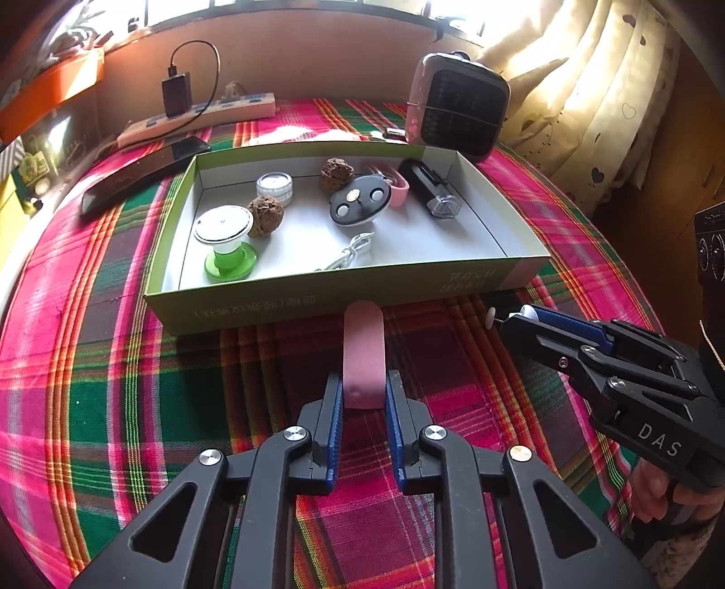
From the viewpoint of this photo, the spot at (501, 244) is 208 mm away.
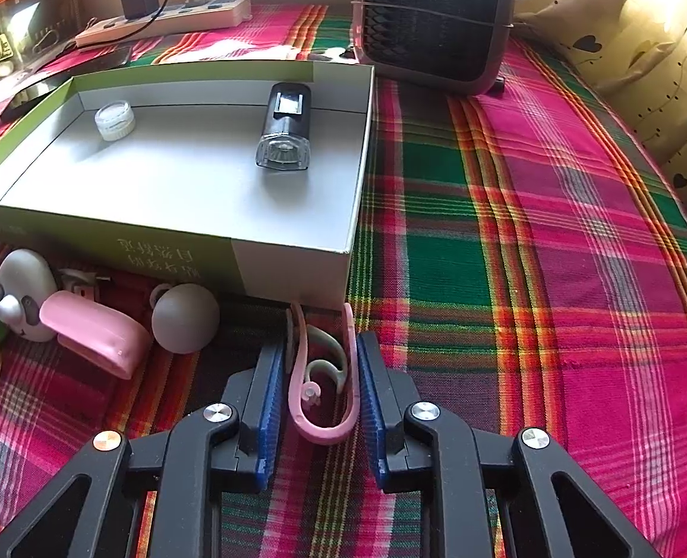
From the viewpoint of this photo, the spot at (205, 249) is 117 mm away.
